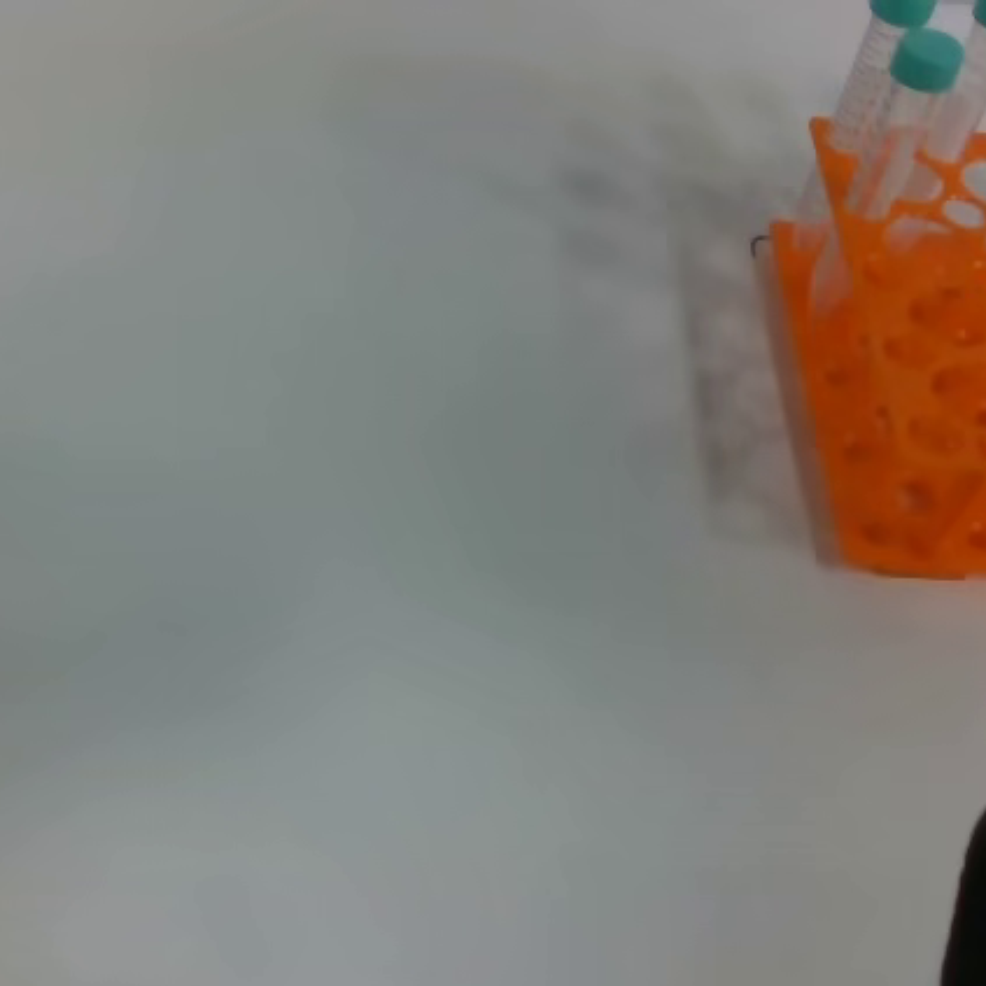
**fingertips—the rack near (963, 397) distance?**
approx. 0.392 meters

